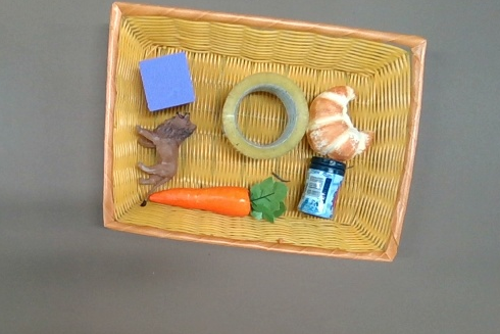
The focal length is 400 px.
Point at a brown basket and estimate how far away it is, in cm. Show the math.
Pixel: (228, 47)
Endpoints: (106, 115), (414, 150)
Apparent size = √((414 − 106)² + (150 − 115)²) = 310 px
Physical size ≈ 39.5 cm
Depth = focal length × physical size ÷ apparent size = 400 × 39.5 ÷ 310 = 51.0 cm
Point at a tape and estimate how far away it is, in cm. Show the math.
Pixel: (270, 83)
Endpoints: (222, 115), (308, 115)
Apparent size = 308 − 222 = 86 px
Physical size ≈ 11.2 cm
Depth = focal length × physical size ÷ apparent size = 400 × 11.2 ÷ 86 = 52.1 cm
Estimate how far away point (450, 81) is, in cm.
54.0
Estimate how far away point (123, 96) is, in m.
0.508
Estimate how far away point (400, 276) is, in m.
0.580
